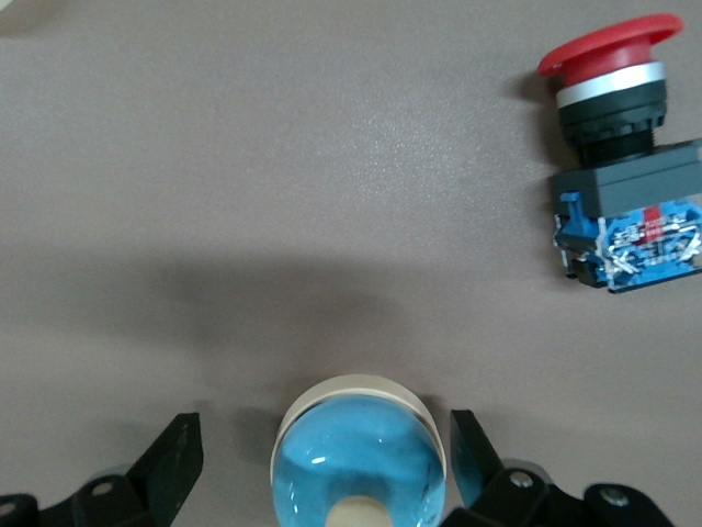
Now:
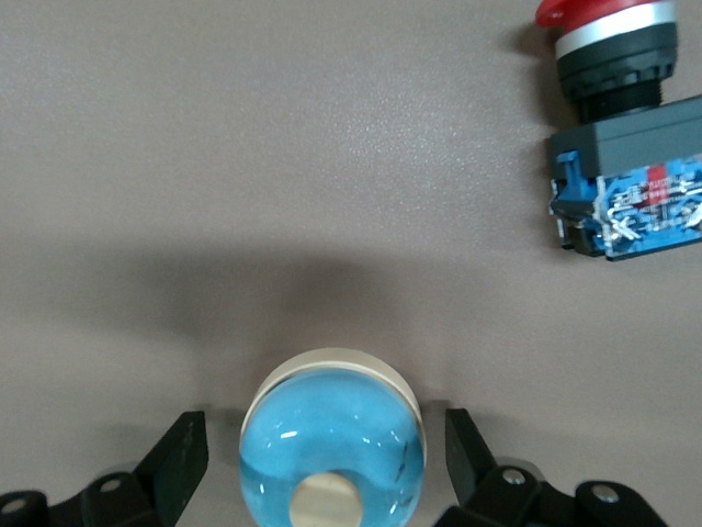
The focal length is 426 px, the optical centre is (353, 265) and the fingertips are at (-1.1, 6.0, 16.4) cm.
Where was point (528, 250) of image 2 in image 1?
[534, 279]
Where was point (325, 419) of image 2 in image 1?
[352, 444]
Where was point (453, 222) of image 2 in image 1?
[465, 255]
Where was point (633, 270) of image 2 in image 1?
[633, 297]
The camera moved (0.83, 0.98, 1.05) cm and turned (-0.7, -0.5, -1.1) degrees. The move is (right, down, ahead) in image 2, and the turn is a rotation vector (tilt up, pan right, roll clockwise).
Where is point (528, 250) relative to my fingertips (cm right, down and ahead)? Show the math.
Match in image 1: (534, 279)
Lens distortion: small
Without the rotation = (534, 279) rotated by (0.7, 0.5, 1.1) degrees = (538, 277)
Parallax in y = 277 - 250 = 27 px
Pixels from centre = 277 - 265 = 12 px
Depth = (focal length · move down - pixels from centre · move ahead) / parallax = (426 · 0.98 - 12 · 1.05) / 27 = (417.48 - 12.6) / 27 = 404.88 / 27 = 15.0 cm
Right of the camera = (x - centre x) · depth / focal length = (528 - 353) · 15.0 / 426 = 6.2 cm
Down from the camera = (y - centre y) · depth / focal length = (250 - 265) · 15.0 / 426 = -0.5 cm
Offset = (right, down, depth) - fingertips = (6.2, -0.5, 15.0) - (-1.1, 6.0, 16.4) = (7.3, -6.5, -1.4) cm
Between the fingers? no
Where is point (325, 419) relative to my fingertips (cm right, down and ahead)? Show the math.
Match in image 1: (352, 444)
Lens distortion: small
Without the rotation = (352, 444) rotated by (0.7, 0.5, 1.1) degrees = (352, 438)
Parallax in x = 352 - 325 = 27 px
Pixels from centre = 352 - 353 = -1 px
Depth = (focal length · move right - pixels from centre · move ahead) / parallax = (426 · 0.83 - (-1) · 1.05) / 27 = (353.58 - (-1.05)) / 27 = 354.63 / 27 = 13.1 cm
Right of the camera = (x - centre x) · depth / focal length = (325 - 353) · 13.1 / 426 = -0.9 cm
Down from the camera = (y - centre y) · depth / focal length = (419 - 265) · 13.1 / 426 = 4.7 cm
Offset = (right, down, depth) - fingertips = (-0.9, 4.7, 13.1) - (-1.1, 6.0, 16.4) = (0.2, -1.3, -3.3) cm
Between the fingers? maybe
